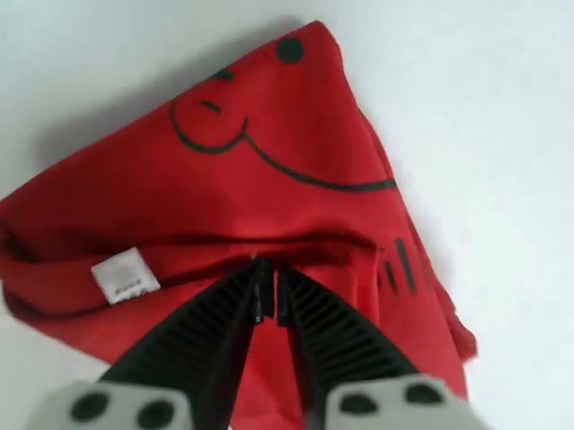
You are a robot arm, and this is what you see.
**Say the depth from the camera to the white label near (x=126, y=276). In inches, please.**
About 5.6 in.

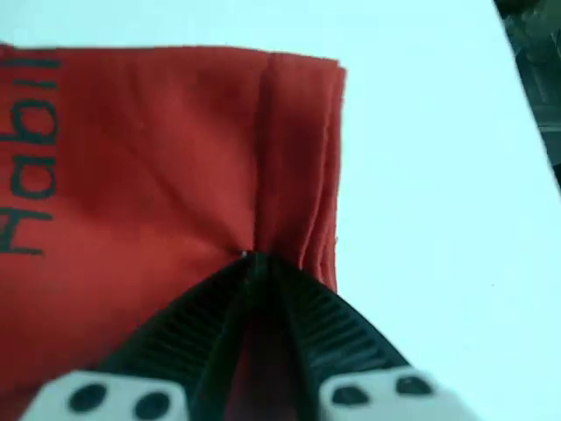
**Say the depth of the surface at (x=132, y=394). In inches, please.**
About 2.9 in.

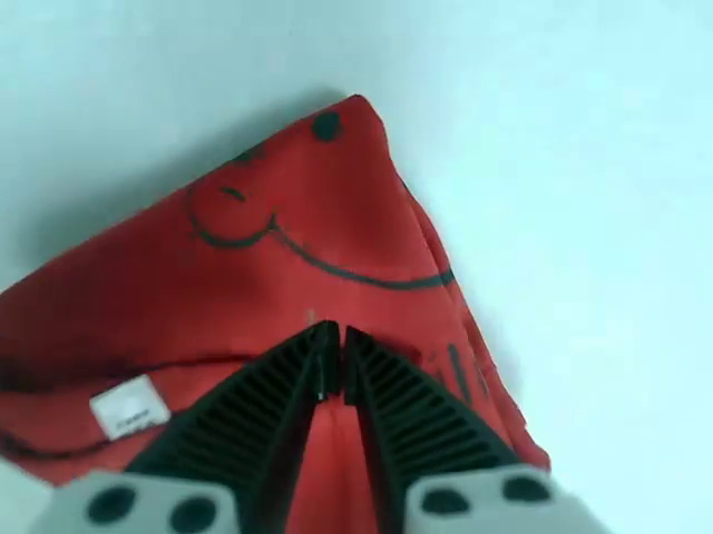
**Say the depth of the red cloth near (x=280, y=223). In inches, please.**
About 6.3 in.

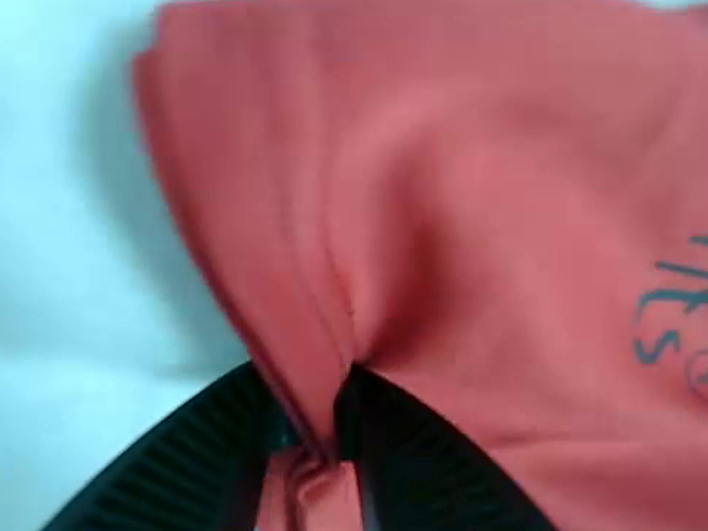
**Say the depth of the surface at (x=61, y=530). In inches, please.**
About 3.2 in.

